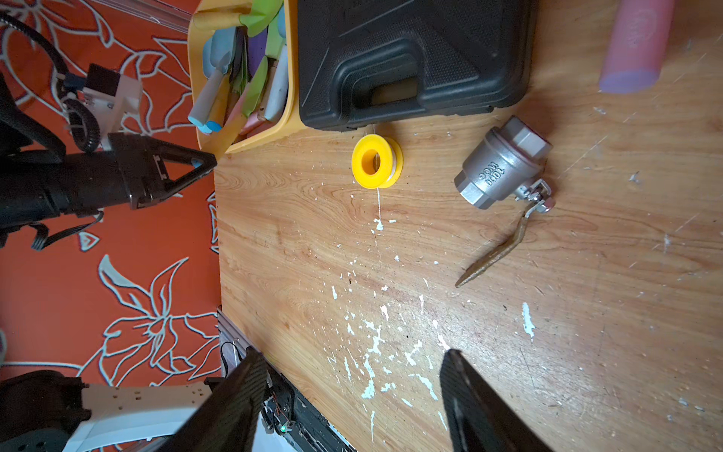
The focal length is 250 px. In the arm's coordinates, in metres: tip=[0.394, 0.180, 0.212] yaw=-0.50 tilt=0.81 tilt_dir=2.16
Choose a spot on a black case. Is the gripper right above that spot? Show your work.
Black case: pixel (458, 46)
Spot straight below the gripper: (495, 261)
Gap right in the image ≈ -0.019 m
Gap up in the image ≈ 0.155 m
Image right, in the arm's axes = (cos(yaw), sin(yaw)) = (cos(-0.50), sin(-0.50)) = (0.878, -0.479)
Image up, in the arm's axes = (-sin(yaw), cos(yaw)) = (0.479, 0.878)
Move = gap right × image right + gap up × image up = -0.019 × (0.878, -0.479) + 0.155 × (0.479, 0.878) = (0.058, 0.145) m
Goal = tip + move = (0.394, 0.180) + (0.058, 0.145) = (0.452, 0.325) m
Distance to move = √(0.058² + 0.145²) = 0.156 m
Lined up (within 0.02 m)? 0.156 ≥ 0.02, so no
